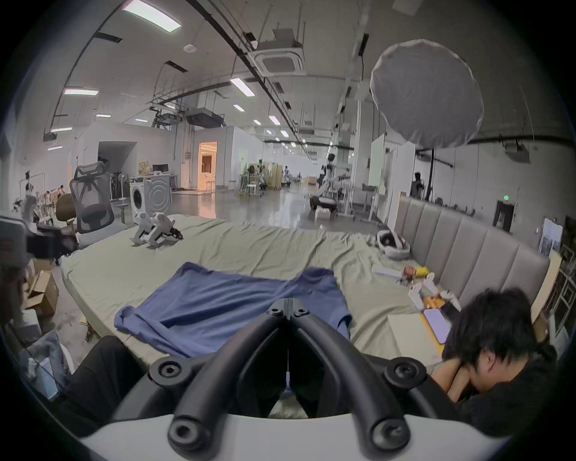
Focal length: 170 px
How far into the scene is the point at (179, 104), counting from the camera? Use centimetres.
495.4 centimetres from the camera.

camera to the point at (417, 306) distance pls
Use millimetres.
465 millimetres from the camera.

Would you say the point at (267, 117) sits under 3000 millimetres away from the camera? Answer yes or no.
No.

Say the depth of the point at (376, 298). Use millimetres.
It's roughly 534 millimetres from the lens.

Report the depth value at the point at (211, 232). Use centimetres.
Depth: 101.5 centimetres.

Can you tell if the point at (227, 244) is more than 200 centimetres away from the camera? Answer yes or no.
No.

